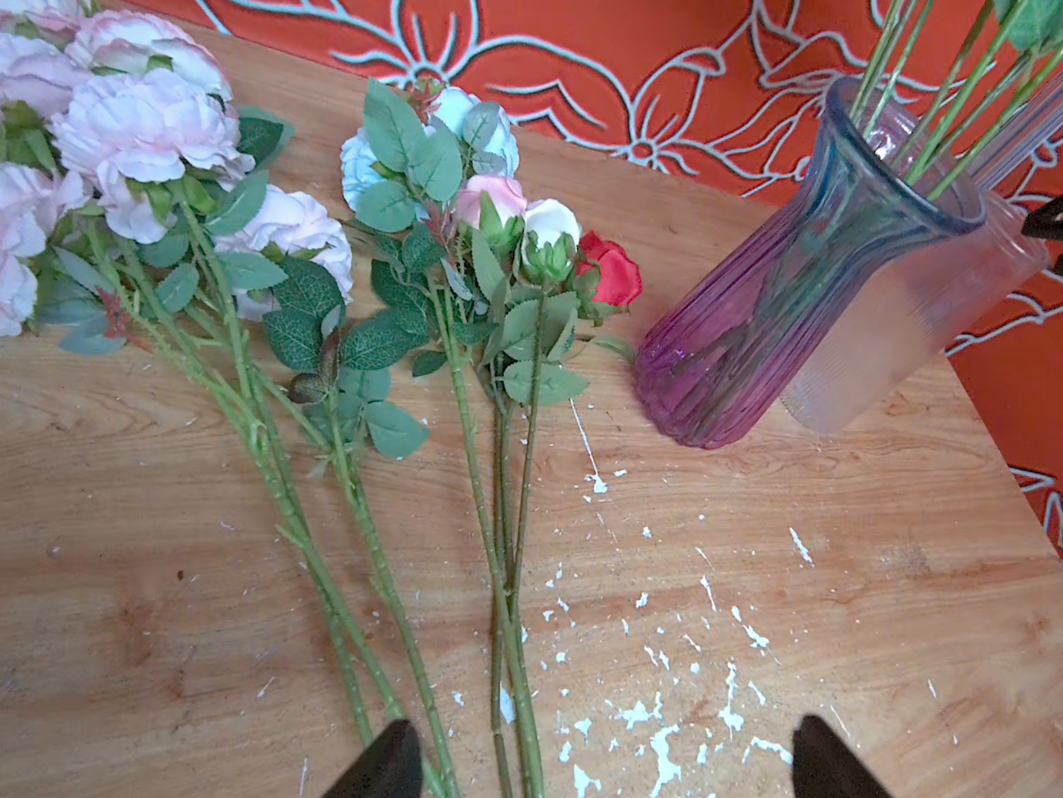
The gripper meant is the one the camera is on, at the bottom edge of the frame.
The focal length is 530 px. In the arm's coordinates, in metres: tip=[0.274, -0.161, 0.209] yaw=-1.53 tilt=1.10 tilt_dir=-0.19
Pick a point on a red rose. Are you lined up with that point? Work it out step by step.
Red rose: pixel (619, 286)
Where the gripper would land if lowered vertically: (418, 793)
Offset right in the image: about 0.090 m
Offset up in the image: about 0.314 m
Image right, in the arm's axes = (cos(yaw), sin(yaw)) = (cos(-1.53), sin(-1.53)) = (0.041, -0.999)
Image up, in the arm's axes = (-sin(yaw), cos(yaw)) = (0.999, 0.041)
Move = offset right * image right + offset up * image up = 0.090 * (0.041, -0.999) + 0.314 * (0.999, 0.041) = (0.317, -0.077) m
New position = tip + move = (0.274, -0.161) + (0.317, -0.077) = (0.591, -0.238) m
Distance to move = sqrt(0.317^2 + (-0.077)^2) = 0.326 m
Lined up (within 0.02 m)? 0.326 >= 0.02, so no
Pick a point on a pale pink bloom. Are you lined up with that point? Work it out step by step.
Pale pink bloom: pixel (15, 76)
Where the gripper would land if lowered vertically: (418, 793)
Offset right in the image: about -0.234 m
Offset up in the image: about 0.252 m
Image right, in the arm's axes = (cos(yaw), sin(yaw)) = (cos(-1.53), sin(-1.53)) = (0.041, -0.999)
Image up, in the arm's axes = (-sin(yaw), cos(yaw)) = (0.999, 0.041)
Move = offset right * image right + offset up * image up = -0.234 * (0.041, -0.999) + 0.252 * (0.999, 0.041) = (0.242, 0.244) m
New position = tip + move = (0.274, -0.161) + (0.242, 0.244) = (0.516, 0.083) m
Distance to move = sqrt(0.242^2 + 0.244^2) = 0.344 m
Lined up (within 0.02 m)? 0.344 >= 0.02, so no
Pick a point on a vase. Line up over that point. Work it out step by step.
Vase: pixel (725, 352)
Where the gripper would land if lowered vertically: (418, 793)
Offset right in the image: about 0.140 m
Offset up in the image: about 0.229 m
Image right, in the arm's axes = (cos(yaw), sin(yaw)) = (cos(-1.53), sin(-1.53)) = (0.041, -0.999)
Image up, in the arm's axes = (-sin(yaw), cos(yaw)) = (0.999, 0.041)
Move = offset right * image right + offset up * image up = 0.140 * (0.041, -0.999) + 0.229 * (0.999, 0.041) = (0.235, -0.130) m
New position = tip + move = (0.274, -0.161) + (0.235, -0.130) = (0.509, -0.291) m
Distance to move = sqrt(0.235^2 + (-0.130)^2) = 0.269 m
Lined up before the move (within 0.02 m)? 0.269 >= 0.02, so no
